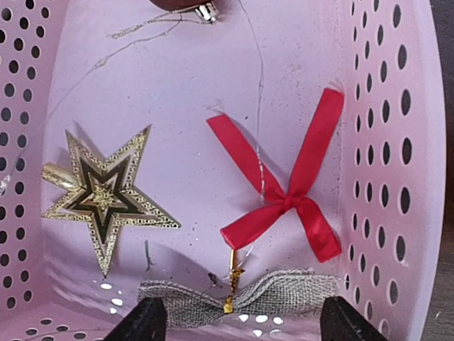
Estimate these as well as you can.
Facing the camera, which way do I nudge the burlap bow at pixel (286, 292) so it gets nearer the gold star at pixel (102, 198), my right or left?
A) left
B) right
B

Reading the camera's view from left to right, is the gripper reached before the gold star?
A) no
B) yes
A

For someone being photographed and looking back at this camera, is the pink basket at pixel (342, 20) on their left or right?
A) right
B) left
B

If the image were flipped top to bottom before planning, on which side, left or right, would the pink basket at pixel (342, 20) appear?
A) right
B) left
A

